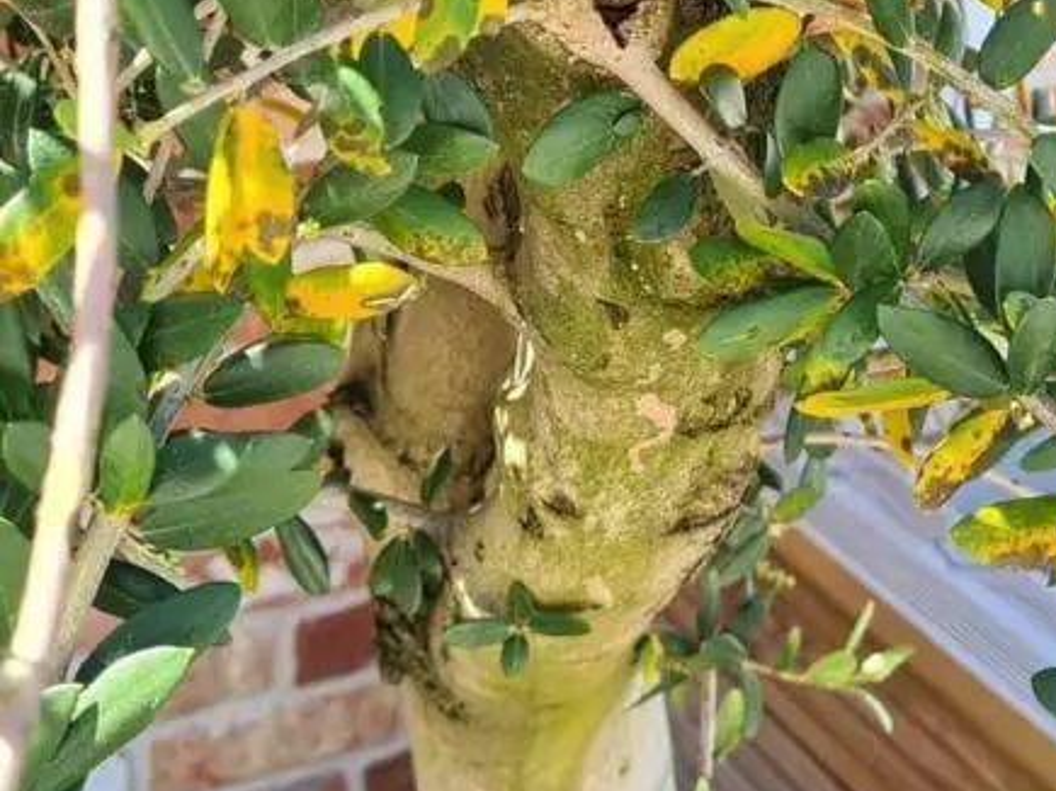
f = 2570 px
measured distance pixel (821, 729) to the red brick at (273, 741) (centimetres):
41
less depth (pixel (646, 265) vs the red brick at (273, 741)):
pixel (646, 265)
depth reading for pixel (195, 736) (centimetres):
183
pixel (821, 729) camera range (centimetres):
186
direct distance pixel (195, 736)–pixel (333, 770) (centimetres):
15
depth at pixel (333, 770) (centimetres):
195
